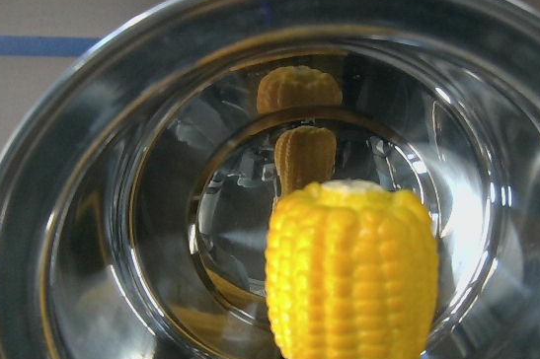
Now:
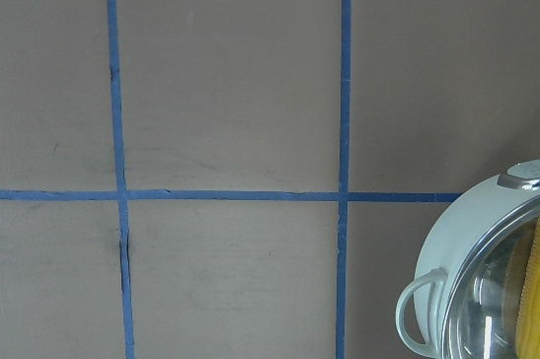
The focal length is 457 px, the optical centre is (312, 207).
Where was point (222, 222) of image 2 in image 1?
out of view
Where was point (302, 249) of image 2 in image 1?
out of view
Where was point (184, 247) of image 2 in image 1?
out of view
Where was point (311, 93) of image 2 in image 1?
out of view
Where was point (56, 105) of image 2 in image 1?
out of view
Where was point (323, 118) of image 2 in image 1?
out of view
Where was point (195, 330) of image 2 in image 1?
out of view
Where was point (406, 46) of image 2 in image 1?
out of view
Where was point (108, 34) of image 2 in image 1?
out of view
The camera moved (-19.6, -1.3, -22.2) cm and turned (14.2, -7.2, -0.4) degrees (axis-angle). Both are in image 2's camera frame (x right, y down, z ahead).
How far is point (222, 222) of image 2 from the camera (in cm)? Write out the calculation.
Match in image 1: out of view, so can't triangulate
Depth ≈ 50.0 cm
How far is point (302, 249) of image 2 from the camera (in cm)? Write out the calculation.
Match in image 1: out of view, so can't triangulate
Depth ≈ 50.2 cm
